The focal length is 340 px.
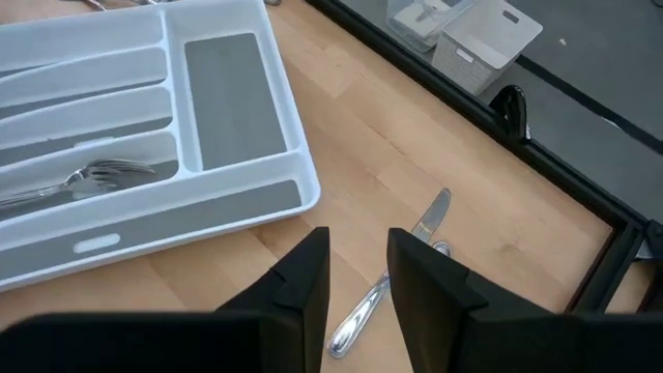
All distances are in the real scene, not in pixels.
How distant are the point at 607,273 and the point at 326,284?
400 millimetres

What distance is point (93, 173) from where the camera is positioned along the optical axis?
34.4 centimetres

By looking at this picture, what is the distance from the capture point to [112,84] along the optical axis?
40.4 centimetres

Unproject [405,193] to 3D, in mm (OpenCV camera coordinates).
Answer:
(86, 6, 385)

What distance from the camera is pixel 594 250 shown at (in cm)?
37.0

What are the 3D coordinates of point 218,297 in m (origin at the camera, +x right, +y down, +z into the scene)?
(-0.108, 0.107, 0.326)

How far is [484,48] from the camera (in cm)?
140.2

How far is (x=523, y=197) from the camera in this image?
39.1cm

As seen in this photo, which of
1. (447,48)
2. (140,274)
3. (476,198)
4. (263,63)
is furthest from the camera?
(447,48)

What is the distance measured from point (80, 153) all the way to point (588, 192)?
0.548m

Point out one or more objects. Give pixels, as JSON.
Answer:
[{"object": "knife", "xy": [385, 279]}]

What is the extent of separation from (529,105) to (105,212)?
1678mm

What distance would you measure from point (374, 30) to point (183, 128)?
286 mm

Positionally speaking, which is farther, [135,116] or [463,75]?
[463,75]

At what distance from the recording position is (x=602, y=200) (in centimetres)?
37.8

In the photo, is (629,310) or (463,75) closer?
(629,310)

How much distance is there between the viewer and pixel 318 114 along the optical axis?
1.382ft

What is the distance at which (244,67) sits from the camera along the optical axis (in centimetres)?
44.1
